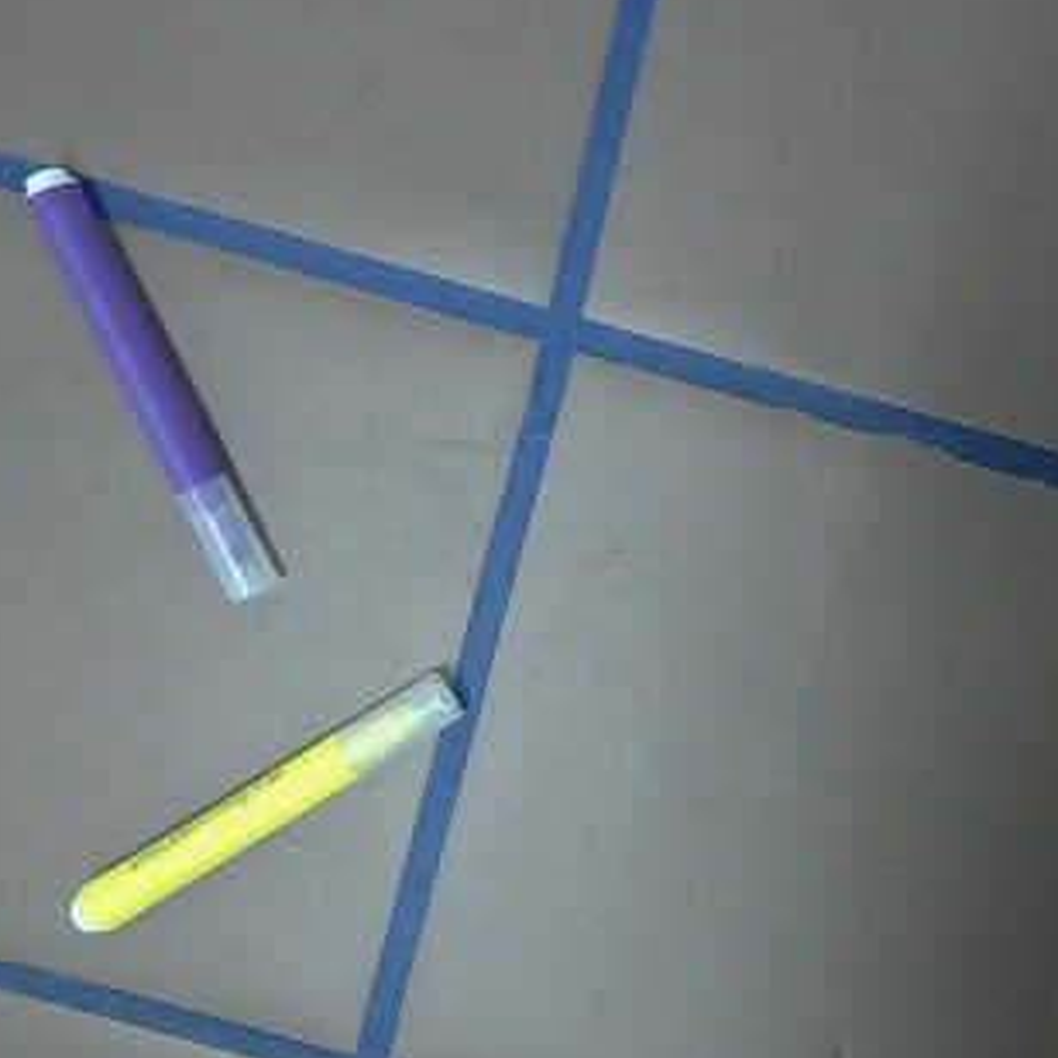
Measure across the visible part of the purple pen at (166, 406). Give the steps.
Actual size ≈ 13.2 cm
Endpoints: (46, 170), (259, 589)
Apparent size = √((259 - 46)² + (589 - 170)²) = 470 px
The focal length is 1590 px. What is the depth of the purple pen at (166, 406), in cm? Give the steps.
Depth = focal length × actual size / apparent size = 1590 × 13.2 / 470 = 44.7 cm
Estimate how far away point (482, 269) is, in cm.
46.0
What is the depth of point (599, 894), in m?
0.486
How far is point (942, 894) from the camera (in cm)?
48.4
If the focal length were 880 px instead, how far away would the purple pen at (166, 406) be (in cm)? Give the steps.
Depth = focal length × actual size / apparent size = 880 × 13.2 / 470 = 24.7 cm
